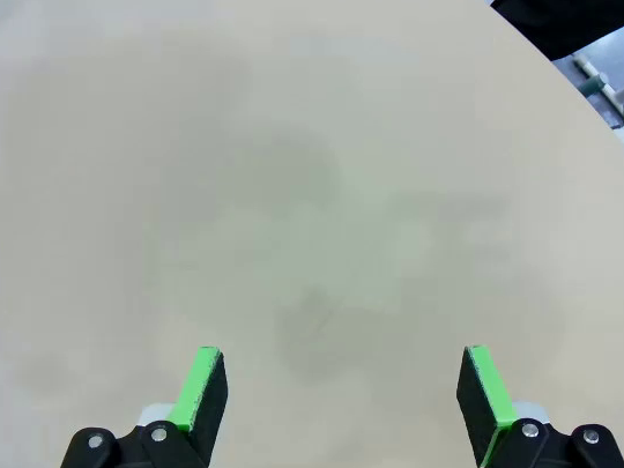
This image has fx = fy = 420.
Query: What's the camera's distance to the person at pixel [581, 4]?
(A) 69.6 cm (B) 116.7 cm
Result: (A) 69.6 cm
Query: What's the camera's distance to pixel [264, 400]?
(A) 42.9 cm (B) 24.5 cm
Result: (B) 24.5 cm
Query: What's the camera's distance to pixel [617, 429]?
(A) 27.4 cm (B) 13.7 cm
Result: (A) 27.4 cm
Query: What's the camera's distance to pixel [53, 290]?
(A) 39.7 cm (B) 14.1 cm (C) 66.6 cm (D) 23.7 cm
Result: (D) 23.7 cm
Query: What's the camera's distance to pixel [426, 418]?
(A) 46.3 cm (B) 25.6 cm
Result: (B) 25.6 cm
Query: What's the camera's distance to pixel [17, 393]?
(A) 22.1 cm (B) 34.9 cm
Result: (A) 22.1 cm
